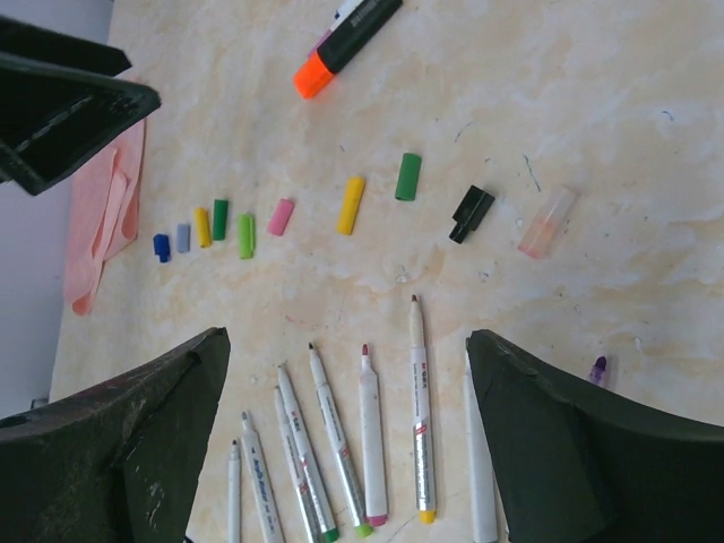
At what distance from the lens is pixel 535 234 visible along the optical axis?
24.1cm

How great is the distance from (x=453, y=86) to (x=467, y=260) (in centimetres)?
11.6

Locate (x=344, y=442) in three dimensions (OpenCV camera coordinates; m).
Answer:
(-0.012, 0.115, 0.303)

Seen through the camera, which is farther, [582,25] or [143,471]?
[582,25]

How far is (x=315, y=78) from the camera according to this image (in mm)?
354

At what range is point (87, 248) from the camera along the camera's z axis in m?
0.649

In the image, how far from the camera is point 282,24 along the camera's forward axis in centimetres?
41.6

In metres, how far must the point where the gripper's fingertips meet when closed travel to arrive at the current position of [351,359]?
0.170

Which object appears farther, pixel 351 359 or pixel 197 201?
pixel 197 201

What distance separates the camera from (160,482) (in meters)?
0.096

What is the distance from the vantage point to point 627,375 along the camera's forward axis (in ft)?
0.675

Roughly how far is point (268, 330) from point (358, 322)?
99 millimetres

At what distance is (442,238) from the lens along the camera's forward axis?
0.278 m

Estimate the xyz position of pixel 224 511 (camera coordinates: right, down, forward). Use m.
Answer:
(-0.120, 0.207, 0.384)

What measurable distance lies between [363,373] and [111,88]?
0.223 metres

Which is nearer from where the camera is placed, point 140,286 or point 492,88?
point 492,88

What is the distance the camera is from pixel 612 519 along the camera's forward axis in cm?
6.9

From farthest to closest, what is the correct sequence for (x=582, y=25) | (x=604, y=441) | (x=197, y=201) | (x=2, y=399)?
(x=2, y=399) → (x=197, y=201) → (x=582, y=25) → (x=604, y=441)

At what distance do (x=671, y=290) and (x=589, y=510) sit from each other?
16.4 cm

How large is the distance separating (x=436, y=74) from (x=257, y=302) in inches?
9.15

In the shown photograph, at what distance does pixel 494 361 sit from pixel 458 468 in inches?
6.21

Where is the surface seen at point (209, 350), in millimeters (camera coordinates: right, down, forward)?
(-44, 22, 129)

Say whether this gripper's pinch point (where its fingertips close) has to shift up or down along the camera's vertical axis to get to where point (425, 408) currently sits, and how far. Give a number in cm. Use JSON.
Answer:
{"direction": "down", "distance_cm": 6.0}

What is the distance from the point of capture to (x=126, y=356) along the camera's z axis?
1.785 feet

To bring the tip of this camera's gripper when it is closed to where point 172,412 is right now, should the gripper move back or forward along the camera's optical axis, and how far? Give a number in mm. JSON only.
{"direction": "back", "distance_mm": 47}

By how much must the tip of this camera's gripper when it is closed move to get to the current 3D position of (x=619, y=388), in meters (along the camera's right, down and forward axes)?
(0.125, 0.033, 0.058)

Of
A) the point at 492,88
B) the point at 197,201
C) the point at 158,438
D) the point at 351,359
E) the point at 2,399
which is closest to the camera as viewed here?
the point at 158,438
